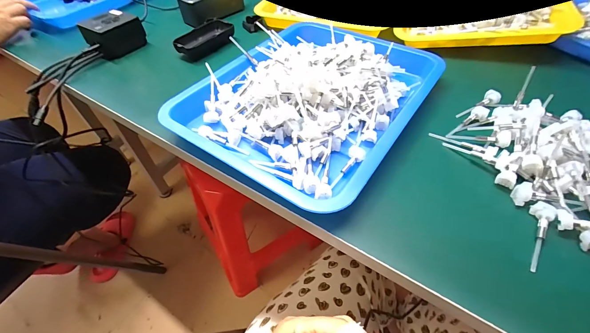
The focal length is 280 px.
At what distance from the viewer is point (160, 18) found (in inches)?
23.59

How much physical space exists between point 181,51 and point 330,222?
390 millimetres

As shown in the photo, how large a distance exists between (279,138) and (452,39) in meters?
0.347

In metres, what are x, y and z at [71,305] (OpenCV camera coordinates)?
(-0.752, 0.466, 0.957)

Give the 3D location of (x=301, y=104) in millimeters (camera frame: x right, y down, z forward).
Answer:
(8, -72, 332)

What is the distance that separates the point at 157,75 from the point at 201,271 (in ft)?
2.391

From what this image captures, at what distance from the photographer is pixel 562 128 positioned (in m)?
0.317

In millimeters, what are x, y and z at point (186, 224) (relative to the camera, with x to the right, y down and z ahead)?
(-436, 233, 1141)

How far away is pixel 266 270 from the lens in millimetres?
960

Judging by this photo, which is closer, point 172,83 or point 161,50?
point 172,83

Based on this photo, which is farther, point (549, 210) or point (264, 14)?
point (264, 14)

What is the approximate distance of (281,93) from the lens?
0.337 metres

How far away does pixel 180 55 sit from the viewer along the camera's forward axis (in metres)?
0.505

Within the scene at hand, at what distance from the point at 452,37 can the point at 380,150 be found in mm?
309

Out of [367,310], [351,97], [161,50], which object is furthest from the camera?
[161,50]

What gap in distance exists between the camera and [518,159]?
0.959 ft

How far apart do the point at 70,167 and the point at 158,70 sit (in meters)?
0.341

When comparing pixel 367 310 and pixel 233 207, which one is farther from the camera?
pixel 233 207

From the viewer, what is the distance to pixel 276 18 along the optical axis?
0.562 meters

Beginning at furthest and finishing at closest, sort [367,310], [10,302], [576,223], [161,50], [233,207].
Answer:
1. [10,302]
2. [233,207]
3. [161,50]
4. [367,310]
5. [576,223]

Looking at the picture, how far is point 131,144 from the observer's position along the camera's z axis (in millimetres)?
1033

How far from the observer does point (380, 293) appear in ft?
1.674

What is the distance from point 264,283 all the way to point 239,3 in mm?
822
